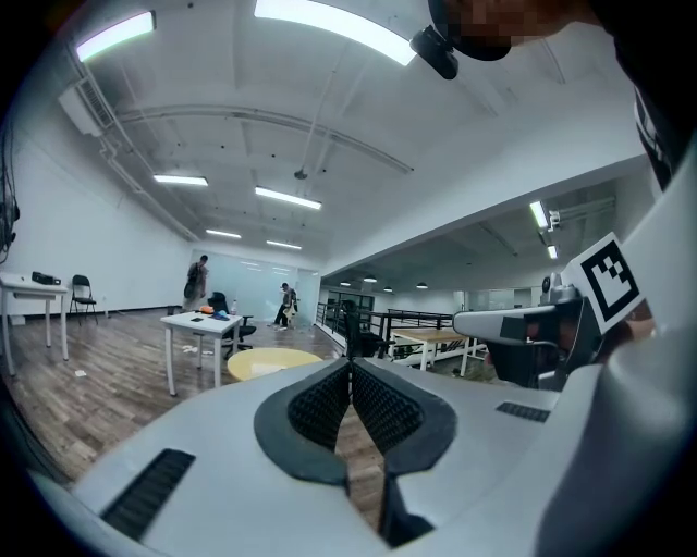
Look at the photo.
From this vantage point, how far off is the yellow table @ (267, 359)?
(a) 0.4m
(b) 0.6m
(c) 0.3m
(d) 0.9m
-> d
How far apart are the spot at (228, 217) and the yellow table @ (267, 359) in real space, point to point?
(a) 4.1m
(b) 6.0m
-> b
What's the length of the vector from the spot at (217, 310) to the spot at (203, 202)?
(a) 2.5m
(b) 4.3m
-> b
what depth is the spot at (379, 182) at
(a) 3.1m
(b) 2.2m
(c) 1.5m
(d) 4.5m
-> a
